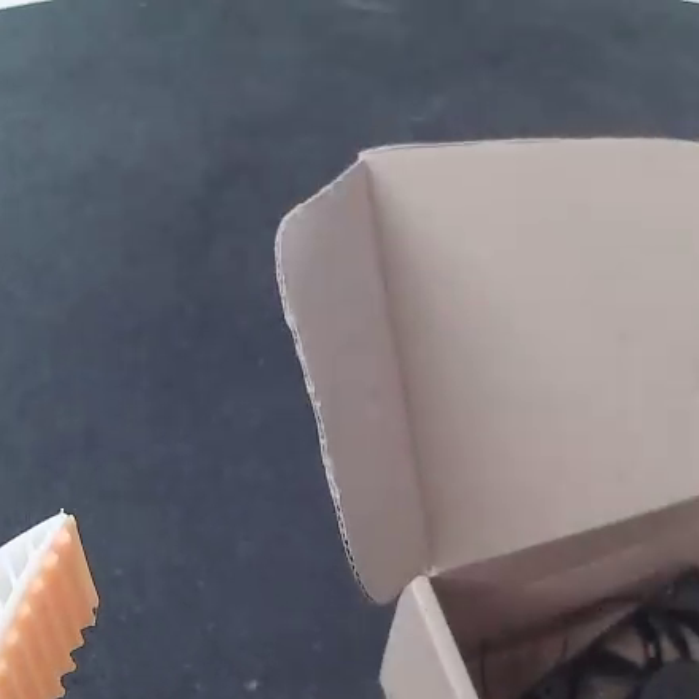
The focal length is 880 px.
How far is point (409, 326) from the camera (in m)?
0.260
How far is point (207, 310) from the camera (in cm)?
43.3
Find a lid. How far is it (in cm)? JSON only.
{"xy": [563, 337], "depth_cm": 28.0}
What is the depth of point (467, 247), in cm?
27.0
